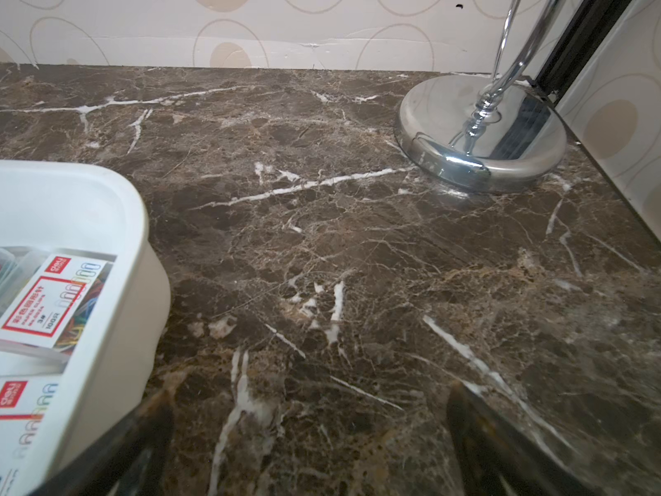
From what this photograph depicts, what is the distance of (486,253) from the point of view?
8.07 inches

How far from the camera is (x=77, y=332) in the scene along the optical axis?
128 millimetres

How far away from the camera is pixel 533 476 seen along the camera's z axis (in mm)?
65

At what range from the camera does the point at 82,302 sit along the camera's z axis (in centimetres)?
13.5

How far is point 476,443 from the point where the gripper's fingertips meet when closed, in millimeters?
50

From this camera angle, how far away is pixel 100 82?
0.306 m

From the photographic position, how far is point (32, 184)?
0.128m

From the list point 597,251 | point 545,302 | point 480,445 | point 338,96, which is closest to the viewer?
point 480,445

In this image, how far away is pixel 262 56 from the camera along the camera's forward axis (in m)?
0.366

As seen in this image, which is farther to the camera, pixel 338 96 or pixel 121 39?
pixel 121 39

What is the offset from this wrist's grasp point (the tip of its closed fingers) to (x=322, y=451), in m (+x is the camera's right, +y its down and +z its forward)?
(0.003, 0.041, 0.039)

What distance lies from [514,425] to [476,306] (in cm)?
6.0

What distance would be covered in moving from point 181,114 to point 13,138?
15.7 cm

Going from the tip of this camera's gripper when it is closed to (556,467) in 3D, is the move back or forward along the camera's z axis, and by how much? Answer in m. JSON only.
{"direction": "back", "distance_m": 0.027}

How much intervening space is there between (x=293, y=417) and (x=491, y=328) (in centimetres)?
12.5

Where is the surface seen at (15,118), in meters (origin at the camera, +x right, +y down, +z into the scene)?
(-0.327, -0.126, 0.261)

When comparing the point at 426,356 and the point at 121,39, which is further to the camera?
the point at 121,39

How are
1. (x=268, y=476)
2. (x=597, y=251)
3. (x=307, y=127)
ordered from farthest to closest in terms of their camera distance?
(x=307, y=127), (x=597, y=251), (x=268, y=476)

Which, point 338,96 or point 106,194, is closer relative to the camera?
point 106,194

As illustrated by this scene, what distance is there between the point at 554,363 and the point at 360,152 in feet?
0.642

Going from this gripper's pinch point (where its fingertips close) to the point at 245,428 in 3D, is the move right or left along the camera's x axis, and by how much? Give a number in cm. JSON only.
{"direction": "left", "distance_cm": 3.6}

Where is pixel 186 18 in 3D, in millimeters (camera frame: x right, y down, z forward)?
(-182, -269, 334)

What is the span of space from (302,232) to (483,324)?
0.128 metres

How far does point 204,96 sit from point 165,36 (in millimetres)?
134

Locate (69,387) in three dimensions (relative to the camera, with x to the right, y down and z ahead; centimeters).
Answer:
(-7.8, 3.9, 7.7)

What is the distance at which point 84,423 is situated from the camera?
0.279ft

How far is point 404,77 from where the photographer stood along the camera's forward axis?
34.3 centimetres
